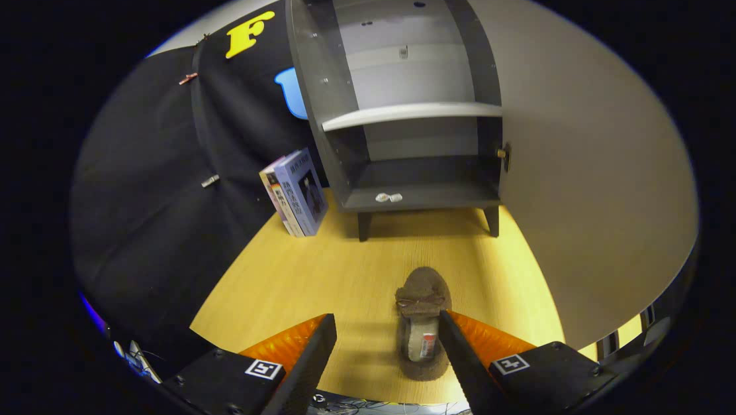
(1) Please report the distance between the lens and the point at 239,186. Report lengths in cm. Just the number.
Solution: 91.3
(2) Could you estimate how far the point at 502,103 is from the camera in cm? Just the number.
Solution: 28.5
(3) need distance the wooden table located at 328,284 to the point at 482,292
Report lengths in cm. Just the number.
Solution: 32.4
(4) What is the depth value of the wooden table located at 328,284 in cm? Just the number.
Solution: 45.1
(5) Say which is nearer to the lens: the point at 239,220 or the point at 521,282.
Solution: point at 521,282
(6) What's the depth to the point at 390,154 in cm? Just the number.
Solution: 68.7
